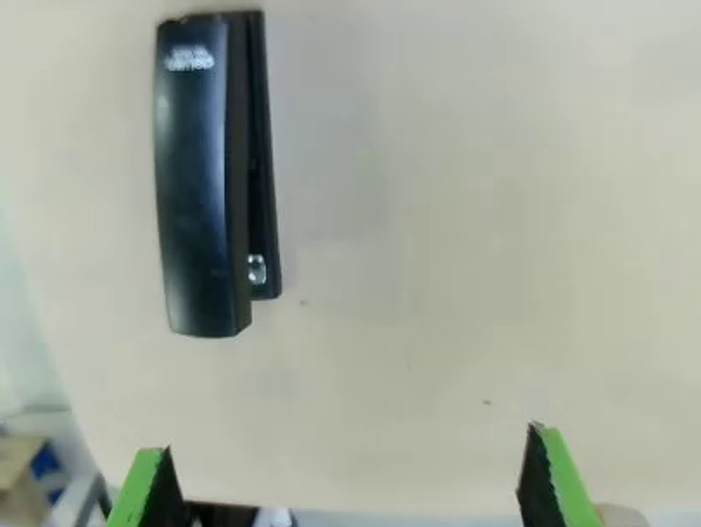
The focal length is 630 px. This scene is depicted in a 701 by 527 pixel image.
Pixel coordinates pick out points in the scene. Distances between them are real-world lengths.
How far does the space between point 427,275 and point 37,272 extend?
0.156 m

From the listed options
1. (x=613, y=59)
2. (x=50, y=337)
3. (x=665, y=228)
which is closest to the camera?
(x=613, y=59)

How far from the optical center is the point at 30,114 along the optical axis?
0.208 m

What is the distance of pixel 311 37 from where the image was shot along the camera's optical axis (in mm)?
190

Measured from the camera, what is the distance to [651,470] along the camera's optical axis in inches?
9.73

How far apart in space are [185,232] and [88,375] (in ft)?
0.328

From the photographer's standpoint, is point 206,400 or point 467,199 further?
point 206,400

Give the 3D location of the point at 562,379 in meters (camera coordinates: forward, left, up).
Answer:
(0.232, -0.083, -0.044)

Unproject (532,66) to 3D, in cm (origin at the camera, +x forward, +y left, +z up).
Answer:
(18.7, -5.8, 6.2)

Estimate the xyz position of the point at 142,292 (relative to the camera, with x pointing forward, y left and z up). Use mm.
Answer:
(234, 81, -11)

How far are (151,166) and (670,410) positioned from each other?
0.744 ft

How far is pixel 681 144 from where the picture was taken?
7.52 inches

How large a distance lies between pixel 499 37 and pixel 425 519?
0.209 meters

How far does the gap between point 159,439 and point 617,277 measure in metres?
0.202

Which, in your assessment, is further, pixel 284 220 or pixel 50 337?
pixel 50 337

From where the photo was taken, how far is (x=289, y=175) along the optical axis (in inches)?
8.25

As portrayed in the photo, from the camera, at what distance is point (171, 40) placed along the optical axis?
0.587ft

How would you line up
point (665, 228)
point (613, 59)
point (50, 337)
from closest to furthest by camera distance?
1. point (613, 59)
2. point (665, 228)
3. point (50, 337)

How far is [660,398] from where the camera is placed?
0.760 ft

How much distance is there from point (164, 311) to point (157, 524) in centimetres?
13.2

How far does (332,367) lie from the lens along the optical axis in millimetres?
239

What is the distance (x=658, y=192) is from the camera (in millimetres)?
199

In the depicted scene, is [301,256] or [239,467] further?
[239,467]
